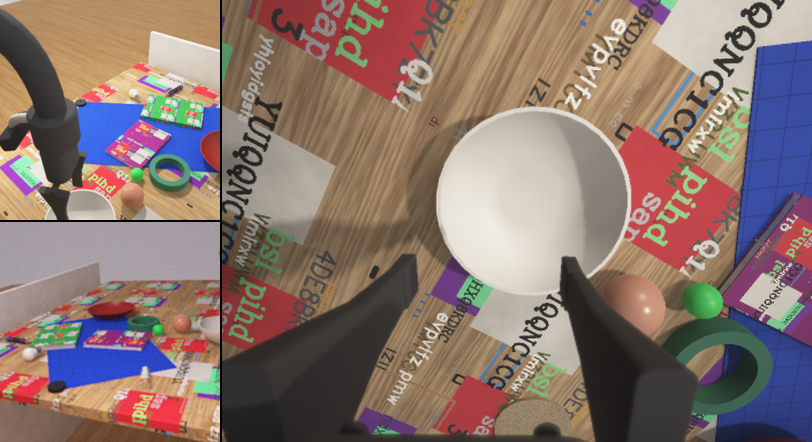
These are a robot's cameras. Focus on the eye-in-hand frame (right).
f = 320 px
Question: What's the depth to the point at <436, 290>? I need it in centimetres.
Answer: 31.9 cm from the camera.

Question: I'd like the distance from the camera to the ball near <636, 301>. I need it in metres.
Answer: 0.267 m, roughly.

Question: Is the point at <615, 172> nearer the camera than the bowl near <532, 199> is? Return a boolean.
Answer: True

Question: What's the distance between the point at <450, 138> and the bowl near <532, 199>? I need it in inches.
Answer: Approximately 3.5 in.

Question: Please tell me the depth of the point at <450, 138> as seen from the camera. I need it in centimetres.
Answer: It's 27.4 cm away.

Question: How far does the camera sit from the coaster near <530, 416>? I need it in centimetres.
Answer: 36.4 cm.

